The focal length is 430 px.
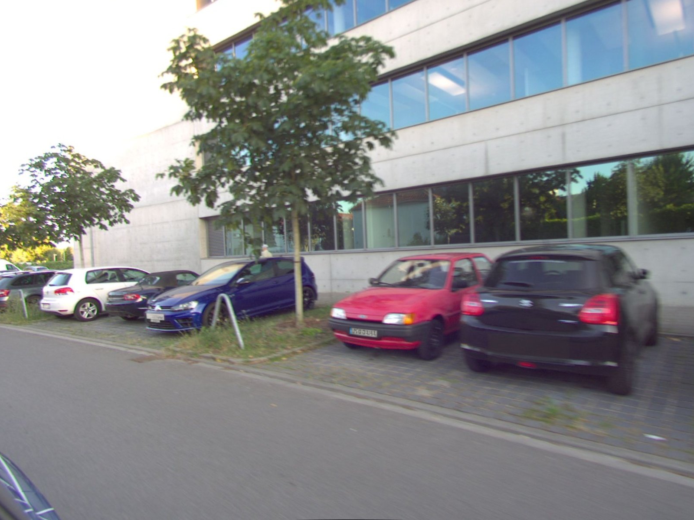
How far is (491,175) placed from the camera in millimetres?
11290

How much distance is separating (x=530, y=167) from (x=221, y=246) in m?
13.2

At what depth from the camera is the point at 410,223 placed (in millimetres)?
41180

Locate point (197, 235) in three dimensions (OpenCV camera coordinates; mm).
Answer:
(-6659, -1071, 19409)

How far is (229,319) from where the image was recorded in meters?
8.35

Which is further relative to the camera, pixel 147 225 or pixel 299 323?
pixel 147 225

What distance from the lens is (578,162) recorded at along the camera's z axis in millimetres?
9899

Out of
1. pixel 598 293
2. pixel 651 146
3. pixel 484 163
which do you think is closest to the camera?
pixel 598 293

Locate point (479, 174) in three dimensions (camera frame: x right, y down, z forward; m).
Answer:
(3.50, -2.18, 11.37)

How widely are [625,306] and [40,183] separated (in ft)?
55.7

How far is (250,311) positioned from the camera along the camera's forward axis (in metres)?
9.46

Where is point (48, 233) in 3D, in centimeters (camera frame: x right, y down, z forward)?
(-922, -79, 1353)

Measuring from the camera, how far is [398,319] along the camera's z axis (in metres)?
5.73

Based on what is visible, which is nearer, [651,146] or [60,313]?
[651,146]

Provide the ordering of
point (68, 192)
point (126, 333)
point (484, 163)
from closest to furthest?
1. point (126, 333)
2. point (484, 163)
3. point (68, 192)

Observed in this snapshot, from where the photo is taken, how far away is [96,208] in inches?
535

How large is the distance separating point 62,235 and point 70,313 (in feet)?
10.4

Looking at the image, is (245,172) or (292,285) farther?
(292,285)

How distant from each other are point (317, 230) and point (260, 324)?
13.8 meters

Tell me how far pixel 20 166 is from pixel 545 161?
15620 millimetres

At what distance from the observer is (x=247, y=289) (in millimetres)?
9451

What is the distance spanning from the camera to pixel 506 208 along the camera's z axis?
1690 centimetres

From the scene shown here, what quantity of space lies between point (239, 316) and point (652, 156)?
9401 mm
